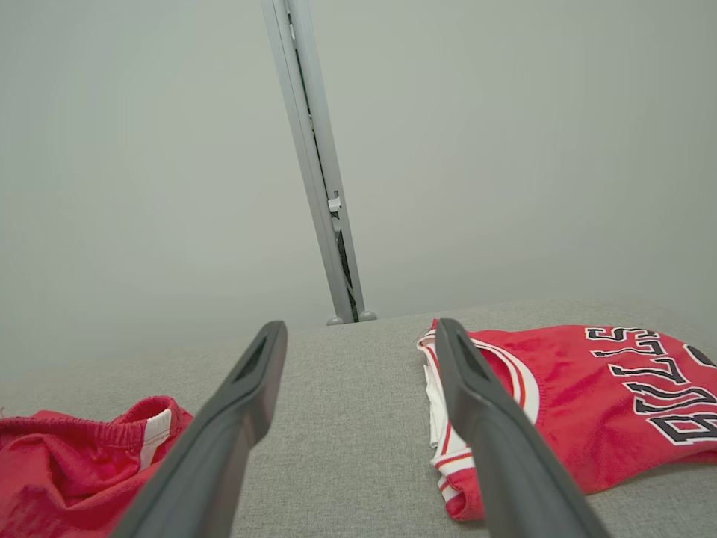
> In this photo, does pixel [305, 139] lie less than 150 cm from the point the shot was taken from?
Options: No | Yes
Yes
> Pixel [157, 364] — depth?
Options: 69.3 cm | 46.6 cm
46.6 cm
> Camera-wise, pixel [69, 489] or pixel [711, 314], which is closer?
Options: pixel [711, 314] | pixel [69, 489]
pixel [69, 489]
